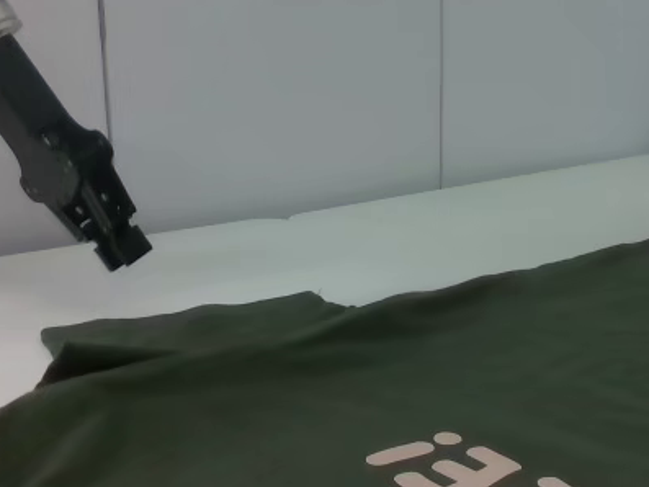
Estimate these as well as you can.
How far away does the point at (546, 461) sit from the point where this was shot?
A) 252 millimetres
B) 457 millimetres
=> B) 457 millimetres
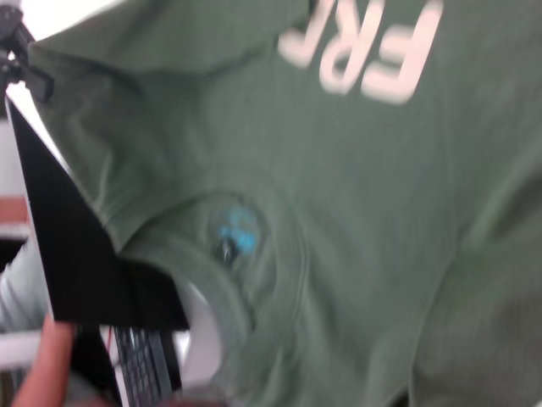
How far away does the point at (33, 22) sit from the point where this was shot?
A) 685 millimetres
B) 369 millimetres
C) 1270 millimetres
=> A) 685 millimetres
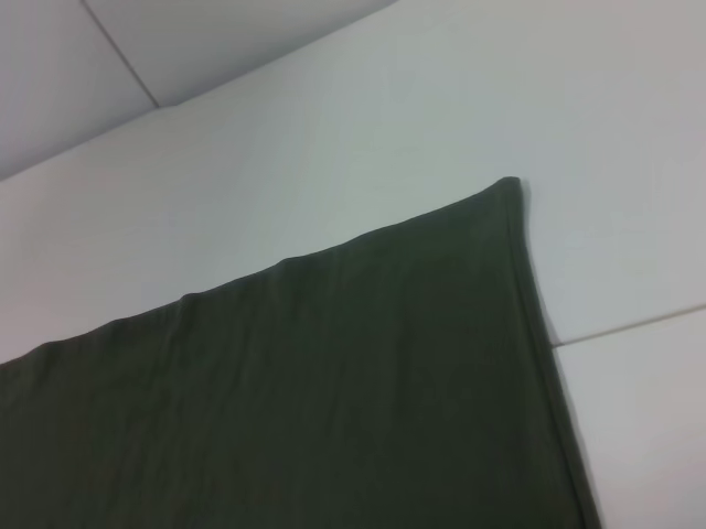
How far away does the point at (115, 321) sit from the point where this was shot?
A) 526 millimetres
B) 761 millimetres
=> A) 526 millimetres
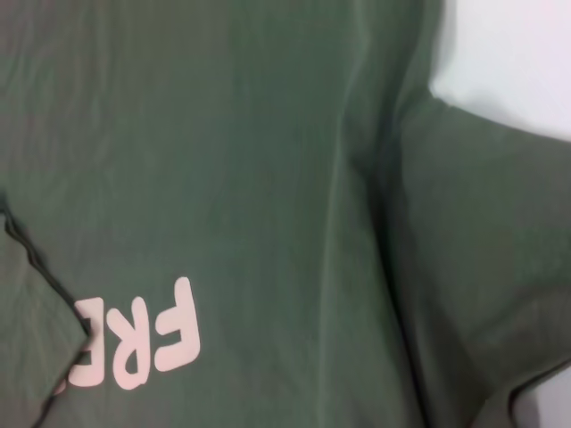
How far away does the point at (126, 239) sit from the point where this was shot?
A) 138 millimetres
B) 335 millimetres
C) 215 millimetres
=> B) 335 millimetres
